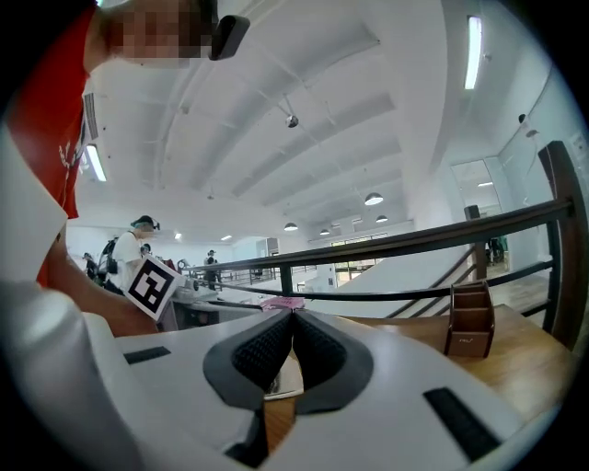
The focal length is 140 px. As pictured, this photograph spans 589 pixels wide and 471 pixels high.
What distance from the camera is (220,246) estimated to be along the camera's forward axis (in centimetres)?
515.5

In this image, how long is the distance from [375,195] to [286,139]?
291.7 cm

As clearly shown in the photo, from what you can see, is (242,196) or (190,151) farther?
(242,196)

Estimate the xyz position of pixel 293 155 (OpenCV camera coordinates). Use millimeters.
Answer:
(-65, -2287, 3541)

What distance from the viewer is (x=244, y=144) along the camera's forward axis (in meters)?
2.962

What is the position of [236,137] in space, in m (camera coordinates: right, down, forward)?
(-1.299, -2.212, 2.565)

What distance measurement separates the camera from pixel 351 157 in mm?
3806

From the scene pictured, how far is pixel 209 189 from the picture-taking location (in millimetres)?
4299

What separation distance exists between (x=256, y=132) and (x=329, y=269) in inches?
283.42

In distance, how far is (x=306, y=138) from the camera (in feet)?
10.320

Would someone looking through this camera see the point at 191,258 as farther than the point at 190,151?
Yes

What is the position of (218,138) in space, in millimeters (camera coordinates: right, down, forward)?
(-1736, -2228, 2513)

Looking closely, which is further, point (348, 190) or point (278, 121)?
point (348, 190)

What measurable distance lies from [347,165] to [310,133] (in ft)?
5.837

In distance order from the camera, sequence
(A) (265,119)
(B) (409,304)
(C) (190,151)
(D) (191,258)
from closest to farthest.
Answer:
(B) (409,304), (A) (265,119), (C) (190,151), (D) (191,258)

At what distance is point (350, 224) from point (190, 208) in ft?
22.903

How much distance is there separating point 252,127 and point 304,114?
1.137 m

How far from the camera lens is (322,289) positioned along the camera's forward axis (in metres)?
7.481

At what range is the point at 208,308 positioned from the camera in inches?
6.27

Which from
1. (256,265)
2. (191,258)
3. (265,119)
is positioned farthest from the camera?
(191,258)

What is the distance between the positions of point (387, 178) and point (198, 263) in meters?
8.216

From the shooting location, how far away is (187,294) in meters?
0.159

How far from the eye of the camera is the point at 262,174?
13.773 feet
